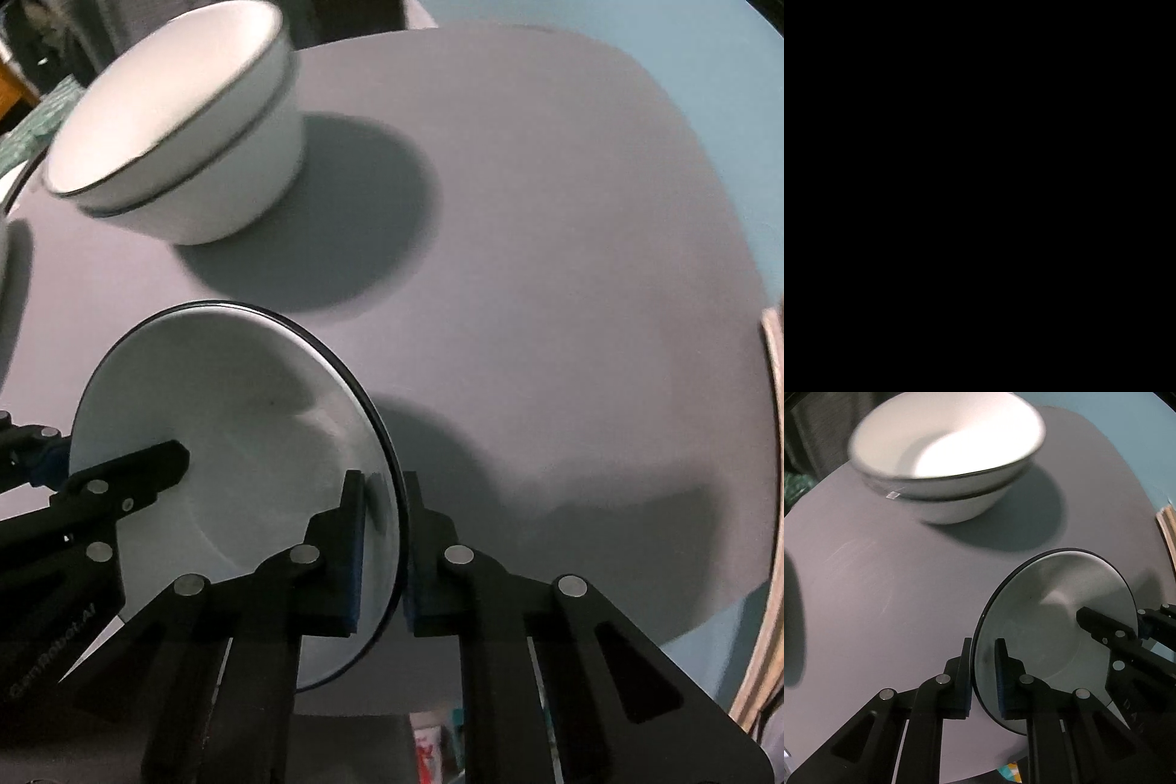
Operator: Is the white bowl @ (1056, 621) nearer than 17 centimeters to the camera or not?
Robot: yes
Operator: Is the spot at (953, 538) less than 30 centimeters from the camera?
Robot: yes
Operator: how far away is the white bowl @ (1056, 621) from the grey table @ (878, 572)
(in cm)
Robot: around 14.3 centimeters
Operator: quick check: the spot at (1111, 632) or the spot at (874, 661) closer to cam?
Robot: the spot at (1111, 632)
